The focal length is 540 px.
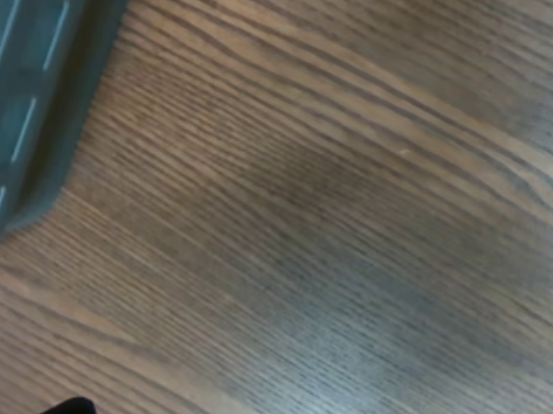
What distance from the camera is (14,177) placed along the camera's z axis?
22.1 centimetres

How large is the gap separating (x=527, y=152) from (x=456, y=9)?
0.06 meters

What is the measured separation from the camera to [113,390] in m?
0.28

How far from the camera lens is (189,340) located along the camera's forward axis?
0.26 metres

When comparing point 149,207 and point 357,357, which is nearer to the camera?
point 357,357

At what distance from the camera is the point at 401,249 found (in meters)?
0.21

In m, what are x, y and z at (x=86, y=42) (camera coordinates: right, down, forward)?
(-0.073, -0.064, 0.231)

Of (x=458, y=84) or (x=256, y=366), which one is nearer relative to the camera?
(x=458, y=84)

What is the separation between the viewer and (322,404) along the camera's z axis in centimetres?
23.3

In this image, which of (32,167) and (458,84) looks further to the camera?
(32,167)

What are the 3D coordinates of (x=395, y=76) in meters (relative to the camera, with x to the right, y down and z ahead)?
(0.046, -0.050, 0.204)

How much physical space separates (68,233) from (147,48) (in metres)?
0.10

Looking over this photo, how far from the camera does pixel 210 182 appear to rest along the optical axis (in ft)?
0.79

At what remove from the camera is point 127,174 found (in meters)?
0.25

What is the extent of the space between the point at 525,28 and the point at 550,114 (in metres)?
0.03

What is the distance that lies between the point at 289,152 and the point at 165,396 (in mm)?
133

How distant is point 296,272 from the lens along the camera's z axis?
230mm

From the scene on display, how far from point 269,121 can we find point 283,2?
0.151ft

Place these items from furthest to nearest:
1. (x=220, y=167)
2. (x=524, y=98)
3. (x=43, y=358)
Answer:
(x=43, y=358) → (x=220, y=167) → (x=524, y=98)

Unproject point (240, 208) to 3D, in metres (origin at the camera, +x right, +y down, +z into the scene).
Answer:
(-0.014, 0.001, 0.236)

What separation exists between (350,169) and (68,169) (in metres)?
0.13

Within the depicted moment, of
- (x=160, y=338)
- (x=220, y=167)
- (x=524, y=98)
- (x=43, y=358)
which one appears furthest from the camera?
(x=43, y=358)

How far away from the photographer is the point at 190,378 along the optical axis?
25.8cm
